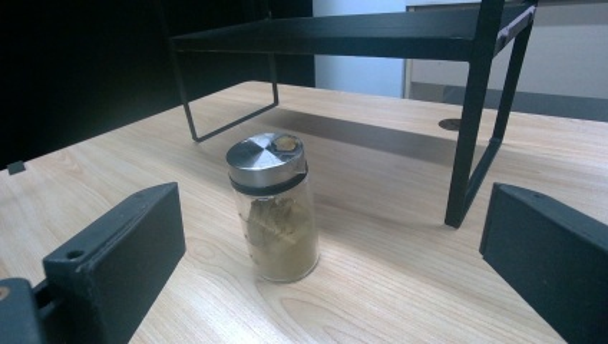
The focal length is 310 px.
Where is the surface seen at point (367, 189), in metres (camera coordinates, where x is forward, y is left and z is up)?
(0.440, -0.091, -0.025)

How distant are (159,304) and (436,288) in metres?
0.266

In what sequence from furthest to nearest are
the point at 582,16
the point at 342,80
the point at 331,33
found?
1. the point at 342,80
2. the point at 582,16
3. the point at 331,33

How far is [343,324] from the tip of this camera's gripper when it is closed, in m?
0.201

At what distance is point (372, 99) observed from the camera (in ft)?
2.596

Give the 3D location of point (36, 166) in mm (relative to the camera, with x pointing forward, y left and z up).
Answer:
(628, 542, 10)

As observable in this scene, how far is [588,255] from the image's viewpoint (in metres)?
0.064

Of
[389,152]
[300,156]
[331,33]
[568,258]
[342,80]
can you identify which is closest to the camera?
[568,258]

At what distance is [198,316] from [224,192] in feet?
0.687

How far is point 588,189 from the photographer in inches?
15.12

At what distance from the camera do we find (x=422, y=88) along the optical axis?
5.889 ft

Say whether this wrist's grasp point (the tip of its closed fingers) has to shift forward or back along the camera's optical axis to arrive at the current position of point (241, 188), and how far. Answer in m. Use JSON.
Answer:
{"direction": "forward", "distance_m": 0.163}

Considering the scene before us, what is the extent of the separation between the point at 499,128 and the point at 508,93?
5.7 centimetres

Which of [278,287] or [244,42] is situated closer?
[278,287]

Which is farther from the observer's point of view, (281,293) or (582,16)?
(582,16)

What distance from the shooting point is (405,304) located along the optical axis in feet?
0.911

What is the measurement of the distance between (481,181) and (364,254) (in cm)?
20.9

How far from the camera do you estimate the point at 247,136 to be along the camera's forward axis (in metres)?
0.656

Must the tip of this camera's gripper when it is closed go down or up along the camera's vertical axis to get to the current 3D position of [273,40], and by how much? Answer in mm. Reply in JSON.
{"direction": "up", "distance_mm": 178}

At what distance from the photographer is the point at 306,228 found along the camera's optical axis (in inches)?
11.78

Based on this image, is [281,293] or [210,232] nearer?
[281,293]

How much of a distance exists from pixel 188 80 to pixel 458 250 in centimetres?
104.9

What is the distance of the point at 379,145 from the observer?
56.1 centimetres

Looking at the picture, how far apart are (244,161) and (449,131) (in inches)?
17.96

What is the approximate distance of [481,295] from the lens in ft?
0.908

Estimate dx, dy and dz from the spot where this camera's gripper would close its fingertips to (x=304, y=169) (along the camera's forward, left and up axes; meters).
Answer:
(0.172, 0.008, 0.008)

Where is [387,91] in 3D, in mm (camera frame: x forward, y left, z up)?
(1867, -506, 485)
